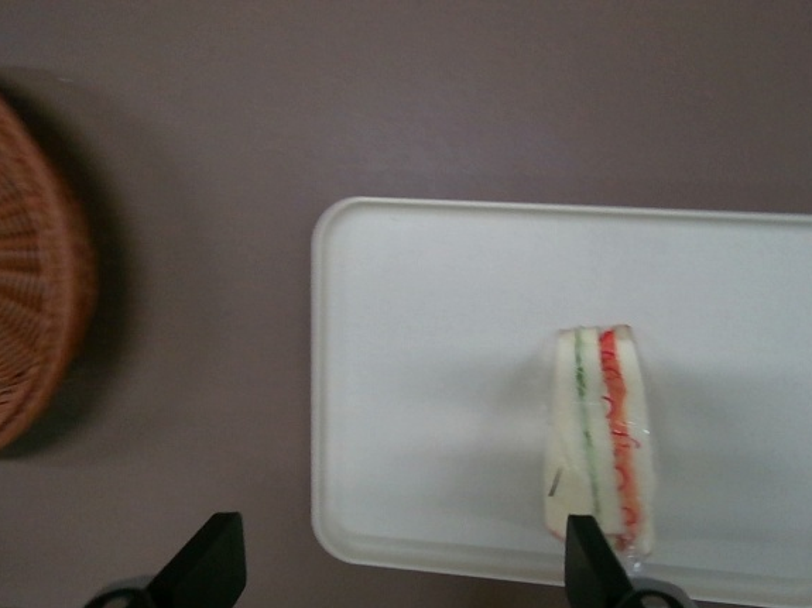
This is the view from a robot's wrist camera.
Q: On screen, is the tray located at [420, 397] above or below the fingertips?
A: The tray located at [420, 397] appears above the fingertips in the photo.
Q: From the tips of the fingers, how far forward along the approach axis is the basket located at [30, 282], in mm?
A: The basket located at [30, 282]: 247 millimeters.
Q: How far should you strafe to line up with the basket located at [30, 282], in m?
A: About 0.291 meters to the left.
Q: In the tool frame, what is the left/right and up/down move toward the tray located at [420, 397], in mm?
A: Move 8 millimeters to the left and 22 millimeters down.
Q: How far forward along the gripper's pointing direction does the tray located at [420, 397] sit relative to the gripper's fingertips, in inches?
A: Still 8.9 inches.
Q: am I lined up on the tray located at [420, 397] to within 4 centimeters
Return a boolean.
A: True
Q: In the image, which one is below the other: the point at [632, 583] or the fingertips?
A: In the image, the point at [632, 583] is below the fingertips.
